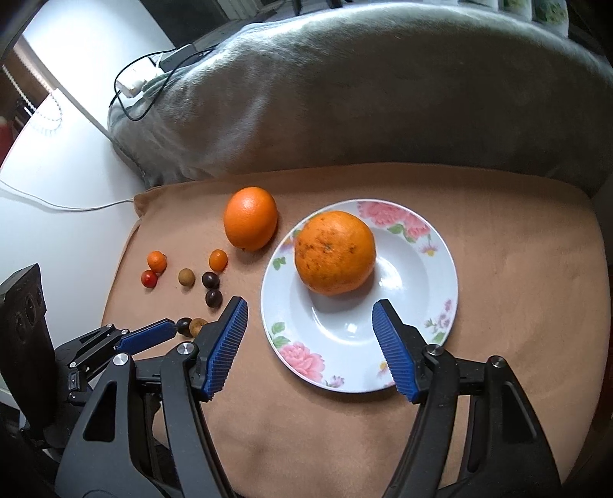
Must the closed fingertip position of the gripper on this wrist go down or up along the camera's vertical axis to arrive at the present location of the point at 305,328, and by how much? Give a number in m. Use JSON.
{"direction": "down", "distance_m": 0.046}

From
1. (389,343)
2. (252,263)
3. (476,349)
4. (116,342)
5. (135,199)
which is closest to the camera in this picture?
(389,343)

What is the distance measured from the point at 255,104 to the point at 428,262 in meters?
0.23

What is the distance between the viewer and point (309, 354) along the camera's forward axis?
0.20 meters

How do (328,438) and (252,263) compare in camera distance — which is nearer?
(328,438)

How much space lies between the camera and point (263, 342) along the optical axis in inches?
9.29

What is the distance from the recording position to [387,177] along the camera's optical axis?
0.845ft

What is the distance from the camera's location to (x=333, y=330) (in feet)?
0.69

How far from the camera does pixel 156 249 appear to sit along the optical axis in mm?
380

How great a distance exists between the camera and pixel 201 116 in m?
0.24

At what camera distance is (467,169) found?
0.22 metres

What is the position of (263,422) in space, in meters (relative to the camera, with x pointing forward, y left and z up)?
(0.192, 0.047, -0.189)

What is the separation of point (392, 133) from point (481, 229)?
13.7cm

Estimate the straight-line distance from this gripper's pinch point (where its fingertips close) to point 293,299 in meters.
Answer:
0.10

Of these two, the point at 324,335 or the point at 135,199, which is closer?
the point at 324,335

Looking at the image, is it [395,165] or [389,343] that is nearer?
[389,343]

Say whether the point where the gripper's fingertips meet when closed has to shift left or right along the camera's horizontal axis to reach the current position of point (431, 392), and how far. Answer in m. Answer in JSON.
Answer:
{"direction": "right", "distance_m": 0.036}

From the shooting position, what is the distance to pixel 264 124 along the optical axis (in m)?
0.23

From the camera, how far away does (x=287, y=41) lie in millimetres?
149

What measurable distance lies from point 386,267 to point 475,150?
166mm

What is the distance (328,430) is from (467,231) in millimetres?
240

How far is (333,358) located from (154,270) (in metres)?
0.32

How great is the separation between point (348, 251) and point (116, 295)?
49.7 centimetres

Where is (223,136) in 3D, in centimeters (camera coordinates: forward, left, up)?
(26.9, 10.9, 13.6)

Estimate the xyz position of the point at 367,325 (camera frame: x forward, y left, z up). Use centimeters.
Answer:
(20.2, -5.5, -7.6)

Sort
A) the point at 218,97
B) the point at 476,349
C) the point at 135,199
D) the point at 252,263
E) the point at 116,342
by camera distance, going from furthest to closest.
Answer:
the point at 135,199, the point at 252,263, the point at 218,97, the point at 476,349, the point at 116,342

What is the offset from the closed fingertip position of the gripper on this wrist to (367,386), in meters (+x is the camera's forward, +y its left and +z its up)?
(0.028, -0.046, -0.077)
